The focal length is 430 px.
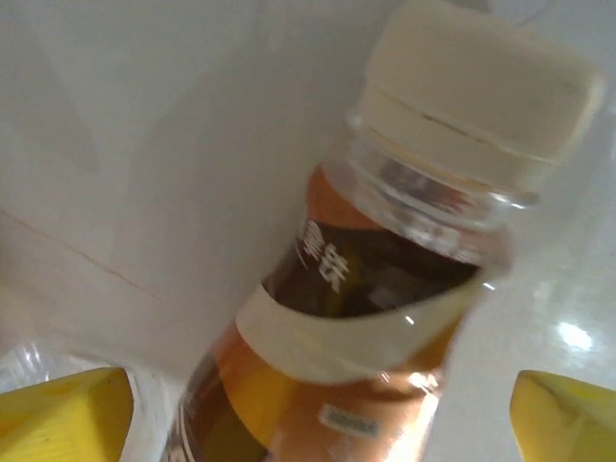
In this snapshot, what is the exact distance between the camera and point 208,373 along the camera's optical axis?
0.294 ft

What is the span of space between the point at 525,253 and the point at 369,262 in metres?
0.050

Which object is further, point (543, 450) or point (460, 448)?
point (460, 448)

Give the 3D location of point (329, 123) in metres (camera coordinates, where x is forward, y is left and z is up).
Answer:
(0.088, -0.004, 0.022)

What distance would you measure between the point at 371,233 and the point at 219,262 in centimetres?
6.3

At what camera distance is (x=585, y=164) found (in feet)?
0.266

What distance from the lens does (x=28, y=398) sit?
7.6 cm

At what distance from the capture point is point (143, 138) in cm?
10.0

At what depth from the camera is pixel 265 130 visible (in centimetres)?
9.3

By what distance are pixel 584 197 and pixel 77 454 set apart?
108 millimetres

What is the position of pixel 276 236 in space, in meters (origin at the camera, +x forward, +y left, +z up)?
(0.107, 0.008, -0.002)

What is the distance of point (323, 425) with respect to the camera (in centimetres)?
7.1

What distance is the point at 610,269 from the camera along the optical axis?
0.300 feet

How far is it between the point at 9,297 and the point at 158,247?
0.229 feet

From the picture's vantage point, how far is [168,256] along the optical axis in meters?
0.119

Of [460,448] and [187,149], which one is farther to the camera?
[460,448]

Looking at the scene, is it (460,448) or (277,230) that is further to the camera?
(460,448)
